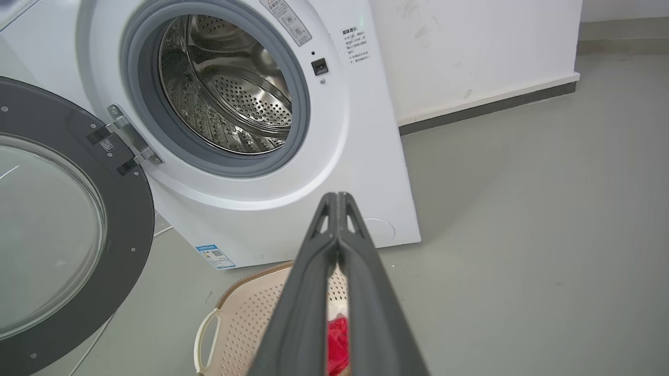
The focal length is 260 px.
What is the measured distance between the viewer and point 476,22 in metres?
0.826

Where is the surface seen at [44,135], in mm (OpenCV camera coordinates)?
(-460, -81, 395)

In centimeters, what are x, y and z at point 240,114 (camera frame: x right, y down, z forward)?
(-31.5, -24.7, 89.4)

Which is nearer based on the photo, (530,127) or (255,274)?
(255,274)

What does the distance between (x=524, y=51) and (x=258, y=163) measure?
0.964m

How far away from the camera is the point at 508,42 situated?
852 mm

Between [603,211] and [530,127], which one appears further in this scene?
[530,127]

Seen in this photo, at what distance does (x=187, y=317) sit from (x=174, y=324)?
44 millimetres

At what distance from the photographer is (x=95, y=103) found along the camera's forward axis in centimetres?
48.1

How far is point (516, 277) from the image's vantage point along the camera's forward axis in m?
0.529

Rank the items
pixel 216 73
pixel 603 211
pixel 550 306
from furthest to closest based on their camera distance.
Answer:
pixel 216 73 → pixel 603 211 → pixel 550 306

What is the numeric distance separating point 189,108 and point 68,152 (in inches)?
15.35

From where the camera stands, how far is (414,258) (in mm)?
646

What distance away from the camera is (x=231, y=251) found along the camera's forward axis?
72.9 centimetres

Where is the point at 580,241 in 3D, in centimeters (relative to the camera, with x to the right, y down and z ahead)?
(53.2, 11.9, 53.5)

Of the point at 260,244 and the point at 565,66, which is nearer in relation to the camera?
the point at 260,244

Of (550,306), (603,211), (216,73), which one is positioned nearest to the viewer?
(550,306)

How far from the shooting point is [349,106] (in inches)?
17.01

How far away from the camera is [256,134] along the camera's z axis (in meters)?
0.864

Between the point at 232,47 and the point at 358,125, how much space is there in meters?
0.558

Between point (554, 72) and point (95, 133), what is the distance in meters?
1.331

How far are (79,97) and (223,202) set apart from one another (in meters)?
0.332

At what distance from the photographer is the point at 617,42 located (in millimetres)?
1029
